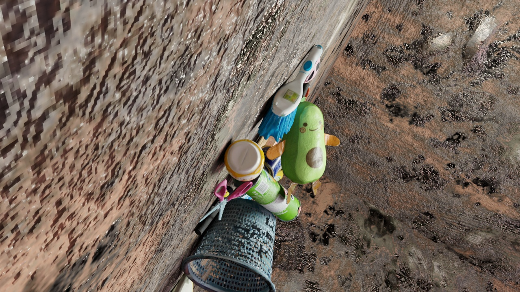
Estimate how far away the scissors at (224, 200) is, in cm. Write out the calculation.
Opposite edges: (199, 221), (252, 183)
Physical size across the line of sight ≈ 13.1 cm
Size in the image = √((252 − 199)² + (221 − 183)²) = 65 px
Focal length ≈ 370 px
Distance from the camera = focal length × physical size ÷ size in the image = 370 × 13.1 ÷ 65 = 74.6 cm
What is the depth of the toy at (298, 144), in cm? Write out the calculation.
Opposite edges: (304, 98), (287, 203)
Physical size across the line of sight ≈ 24.9 cm
Size in the image = √((304 − 287)² + (203 − 98)²) = 106 px
Distance from the camera = focal length × physical size ÷ size in the image = 370 × 24.9 ÷ 106 = 86.9 cm
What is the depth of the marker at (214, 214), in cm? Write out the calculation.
Opposite edges: (232, 187), (196, 233)
Physical size across the line of sight ≈ 12.4 cm
Size in the image = √((232 − 196)² + (233 − 187)²) = 58 px
Distance from the camera = focal length × physical size ÷ size in the image = 370 × 12.4 ÷ 58 = 79.1 cm
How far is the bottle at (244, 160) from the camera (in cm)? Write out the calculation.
Opposite edges: (244, 139), (244, 181)
Physical size across the line of sight ≈ 7.0 cm
Size in the image = 181 − 139 = 42 px
Distance from the camera = focal length × physical size ÷ size in the image = 370 × 7.0 ÷ 42 = 61.7 cm
